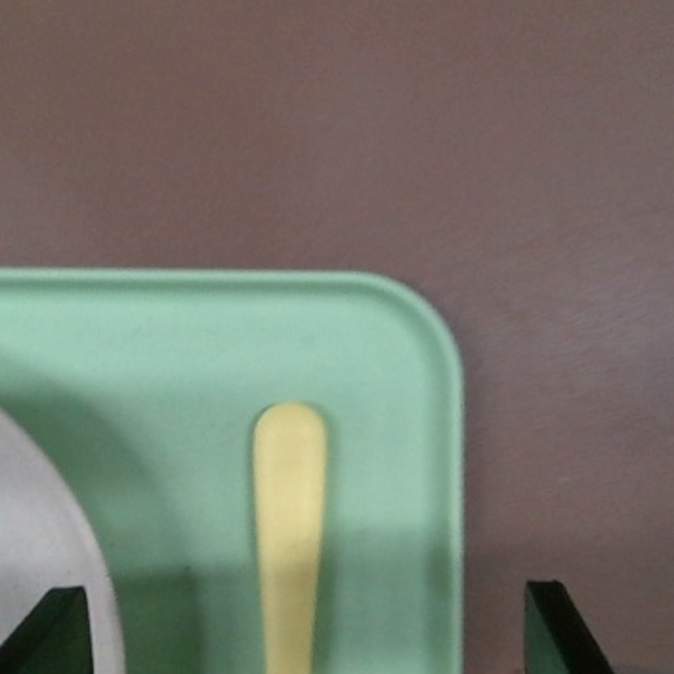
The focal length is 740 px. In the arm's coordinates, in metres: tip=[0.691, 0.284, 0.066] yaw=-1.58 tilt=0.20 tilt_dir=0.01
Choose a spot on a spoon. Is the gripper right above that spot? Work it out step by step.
Spoon: pixel (291, 440)
Where the gripper would land: (322, 540)
Gap right in the picture ≈ -0.009 m
Gap up in the picture ≈ 0.031 m
Picture right, in the arm's axes = (cos(yaw), sin(yaw)) = (cos(-1.58), sin(-1.58)) = (-0.009, -1.000)
Picture up, in the arm's axes = (-sin(yaw), cos(yaw)) = (1.000, -0.009)
Move = gap right × picture right + gap up × picture up = -0.009 × (-0.009, -1.000) + 0.031 × (1.000, -0.009) = (0.031, 0.009) m
Goal = tip + move = (0.691, 0.284) + (0.031, 0.009) = (0.722, 0.293) m
Length of the move = √(0.031² + 0.009²) = 0.032 m
Lined up (within 0.02 m)? 0.032 ≥ 0.02, so no
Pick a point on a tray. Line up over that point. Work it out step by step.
Tray: pixel (138, 375)
Where the gripper would land: (322, 540)
Gap right in the picture ≈ -0.057 m
Gap up in the picture ≈ 0.051 m
Picture right, in the arm's axes = (cos(yaw), sin(yaw)) = (cos(-1.58), sin(-1.58)) = (-0.009, -1.000)
Picture up, in the arm's axes = (-sin(yaw), cos(yaw)) = (1.000, -0.009)
Move = gap right × picture right + gap up × picture up = -0.057 × (-0.009, -1.000) + 0.051 × (1.000, -0.009) = (0.052, 0.057) m
Goal = tip + move = (0.691, 0.284) + (0.052, 0.057) = (0.743, 0.341) m
Length of the move = √(0.052² + 0.057²) = 0.077 m
Lined up already (within 0.02 m)? 0.077 ≥ 0.02, so no
